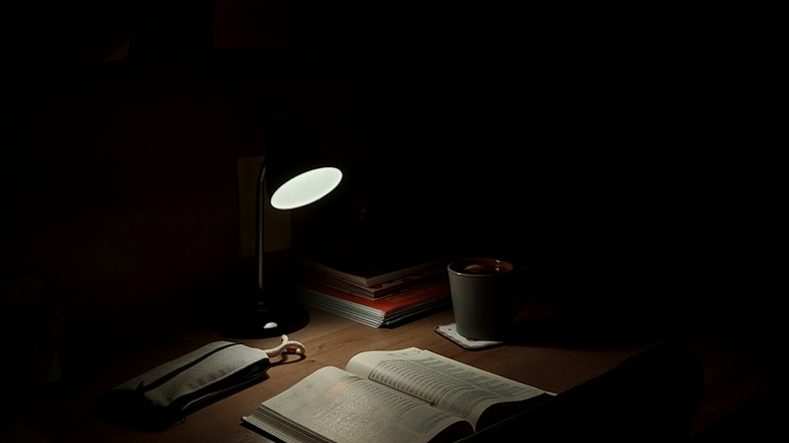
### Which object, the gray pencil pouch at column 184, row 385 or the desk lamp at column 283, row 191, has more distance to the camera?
desk lamp

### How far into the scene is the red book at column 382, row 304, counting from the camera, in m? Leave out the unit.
1.576

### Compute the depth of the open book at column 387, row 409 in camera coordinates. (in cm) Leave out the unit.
126.4

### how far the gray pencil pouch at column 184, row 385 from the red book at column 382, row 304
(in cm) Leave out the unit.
32.1

